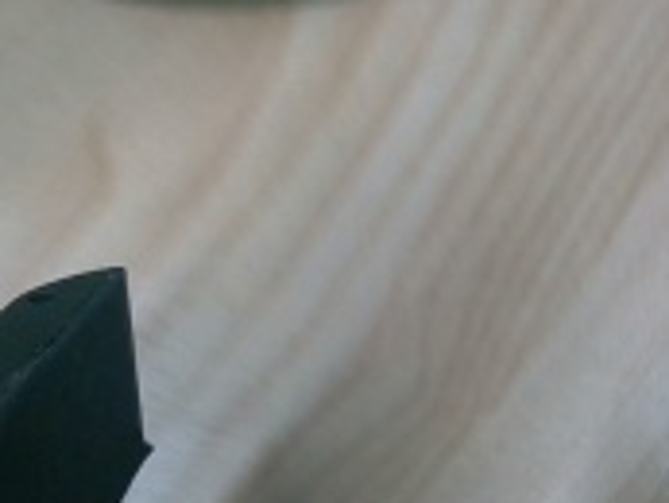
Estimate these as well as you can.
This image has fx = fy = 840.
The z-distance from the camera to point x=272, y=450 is 0.120 metres.
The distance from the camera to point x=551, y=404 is 0.119 metres.
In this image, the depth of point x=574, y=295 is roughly 0.127 metres.
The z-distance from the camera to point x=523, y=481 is 0.114 metres.
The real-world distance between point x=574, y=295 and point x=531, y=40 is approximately 0.052 metres.
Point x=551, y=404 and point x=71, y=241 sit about 0.081 metres from each other.
